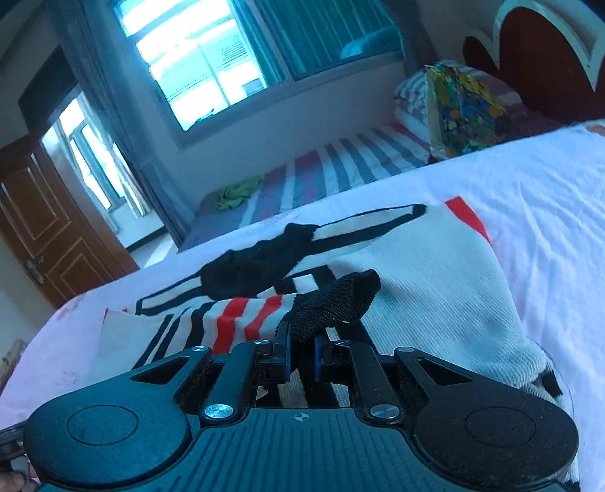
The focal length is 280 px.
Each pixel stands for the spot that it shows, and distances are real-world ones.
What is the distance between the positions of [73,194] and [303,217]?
2531 millimetres

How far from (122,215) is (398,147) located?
3.61 meters

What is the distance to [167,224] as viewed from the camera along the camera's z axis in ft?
5.75

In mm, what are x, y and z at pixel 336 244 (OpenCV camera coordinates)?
(36, -18, 298)

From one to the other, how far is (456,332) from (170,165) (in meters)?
1.96

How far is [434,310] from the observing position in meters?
0.17

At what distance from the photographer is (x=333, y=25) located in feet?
4.45

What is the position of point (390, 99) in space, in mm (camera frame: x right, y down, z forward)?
(549, -1015, 1497)

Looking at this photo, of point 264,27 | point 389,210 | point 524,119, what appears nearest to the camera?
point 389,210

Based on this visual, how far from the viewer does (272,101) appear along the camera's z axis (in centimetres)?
154.9

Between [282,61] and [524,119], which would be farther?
[282,61]

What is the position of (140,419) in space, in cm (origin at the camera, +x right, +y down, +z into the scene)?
(-3.6, 3.5, 4.7)

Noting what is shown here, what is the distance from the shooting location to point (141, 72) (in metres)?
1.34

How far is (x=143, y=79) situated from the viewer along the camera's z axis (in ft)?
4.48

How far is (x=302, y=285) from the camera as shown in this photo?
260mm

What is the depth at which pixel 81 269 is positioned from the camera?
177.6 cm

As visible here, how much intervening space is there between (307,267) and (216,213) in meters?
1.34

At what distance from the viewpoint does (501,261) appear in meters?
0.19

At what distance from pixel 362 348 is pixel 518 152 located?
1.354 feet

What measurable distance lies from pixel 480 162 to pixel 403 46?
1.53 metres

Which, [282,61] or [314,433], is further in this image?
[282,61]

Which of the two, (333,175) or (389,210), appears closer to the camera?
(389,210)

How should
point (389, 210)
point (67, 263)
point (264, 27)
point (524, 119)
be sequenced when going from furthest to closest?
point (67, 263)
point (264, 27)
point (524, 119)
point (389, 210)
